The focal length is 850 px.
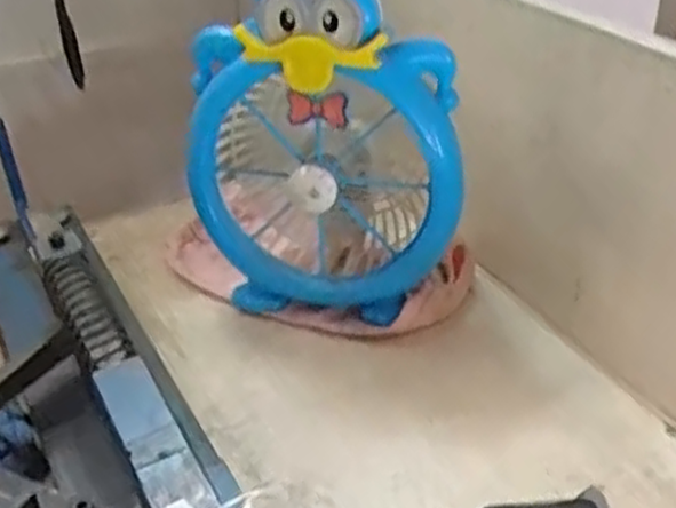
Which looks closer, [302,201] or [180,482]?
[180,482]

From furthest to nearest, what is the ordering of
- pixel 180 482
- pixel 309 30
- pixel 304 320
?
1. pixel 304 320
2. pixel 309 30
3. pixel 180 482

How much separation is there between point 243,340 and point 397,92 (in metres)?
0.255

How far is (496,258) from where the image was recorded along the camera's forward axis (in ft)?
2.508

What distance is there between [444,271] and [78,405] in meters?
0.330

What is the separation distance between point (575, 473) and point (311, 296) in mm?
278

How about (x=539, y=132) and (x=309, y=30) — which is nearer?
(x=309, y=30)

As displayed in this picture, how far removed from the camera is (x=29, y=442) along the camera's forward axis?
0.649 metres

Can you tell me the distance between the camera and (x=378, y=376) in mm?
706

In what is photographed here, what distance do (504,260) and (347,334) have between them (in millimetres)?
158

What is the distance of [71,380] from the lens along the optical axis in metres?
0.640

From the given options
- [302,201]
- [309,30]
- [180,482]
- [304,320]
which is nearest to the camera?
[180,482]

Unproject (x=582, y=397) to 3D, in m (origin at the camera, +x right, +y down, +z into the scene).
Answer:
(0.192, 0.113, 0.660)

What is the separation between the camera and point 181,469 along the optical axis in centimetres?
40.0

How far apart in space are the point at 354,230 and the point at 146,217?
0.252 metres

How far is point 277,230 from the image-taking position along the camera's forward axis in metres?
0.799

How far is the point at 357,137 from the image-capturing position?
0.686 m

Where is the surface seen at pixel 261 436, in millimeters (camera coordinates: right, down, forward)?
(-58, 138, 646)

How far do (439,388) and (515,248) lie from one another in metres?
0.151

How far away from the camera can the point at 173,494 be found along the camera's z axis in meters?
0.386

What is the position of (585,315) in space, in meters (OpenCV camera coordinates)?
(0.202, 0.050, 0.688)

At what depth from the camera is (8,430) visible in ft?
2.125

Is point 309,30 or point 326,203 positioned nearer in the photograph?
point 309,30
